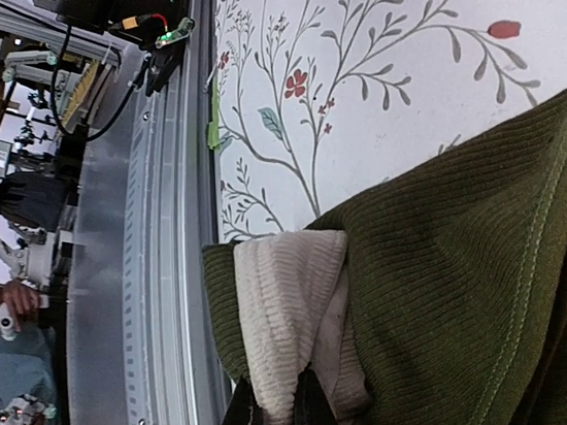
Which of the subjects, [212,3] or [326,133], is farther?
[212,3]

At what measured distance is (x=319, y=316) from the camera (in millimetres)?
92

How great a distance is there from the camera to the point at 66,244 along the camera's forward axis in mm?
607

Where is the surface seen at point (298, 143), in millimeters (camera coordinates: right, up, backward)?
(6, 29, -148)

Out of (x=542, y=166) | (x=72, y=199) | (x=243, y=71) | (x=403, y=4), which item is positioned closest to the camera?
(x=542, y=166)

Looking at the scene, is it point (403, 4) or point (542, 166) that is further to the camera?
point (403, 4)

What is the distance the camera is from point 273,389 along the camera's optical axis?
76 mm

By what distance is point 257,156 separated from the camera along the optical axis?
0.554ft

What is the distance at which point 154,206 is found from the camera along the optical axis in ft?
0.87

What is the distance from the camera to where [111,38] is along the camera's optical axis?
563mm

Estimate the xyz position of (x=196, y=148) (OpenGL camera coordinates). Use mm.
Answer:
(-63, 47, -247)

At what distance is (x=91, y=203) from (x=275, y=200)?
47.6 centimetres

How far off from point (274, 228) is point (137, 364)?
181mm

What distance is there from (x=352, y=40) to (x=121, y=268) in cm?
28.3

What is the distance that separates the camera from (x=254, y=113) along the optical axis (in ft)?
0.59

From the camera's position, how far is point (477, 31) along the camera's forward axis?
3.55 inches

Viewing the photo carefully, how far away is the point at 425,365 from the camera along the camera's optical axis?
7.4 cm

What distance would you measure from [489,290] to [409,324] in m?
0.02

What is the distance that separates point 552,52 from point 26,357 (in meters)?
1.11

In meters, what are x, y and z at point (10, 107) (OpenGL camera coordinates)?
(-2.798, 1.063, -2.741)

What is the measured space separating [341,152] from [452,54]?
54mm

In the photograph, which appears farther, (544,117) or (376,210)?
(376,210)

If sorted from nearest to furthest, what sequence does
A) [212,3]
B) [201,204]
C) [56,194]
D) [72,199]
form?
1. [201,204]
2. [212,3]
3. [72,199]
4. [56,194]
